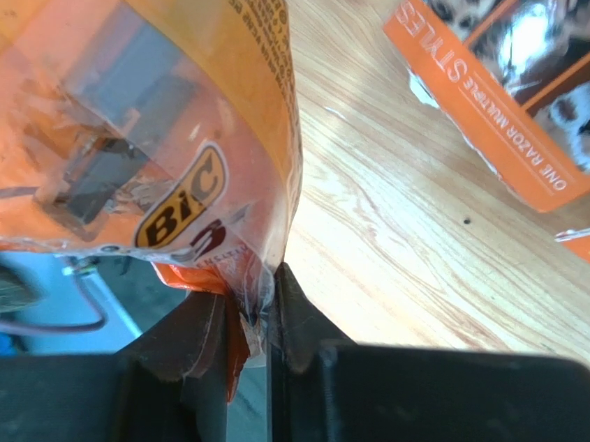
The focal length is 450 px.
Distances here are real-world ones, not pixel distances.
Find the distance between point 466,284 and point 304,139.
11.4 cm
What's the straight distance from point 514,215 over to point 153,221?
16.9 cm
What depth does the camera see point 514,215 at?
20.0 cm
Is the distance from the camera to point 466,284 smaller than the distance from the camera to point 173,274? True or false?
false
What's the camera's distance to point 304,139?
26.0 cm
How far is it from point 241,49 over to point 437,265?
17.5 cm
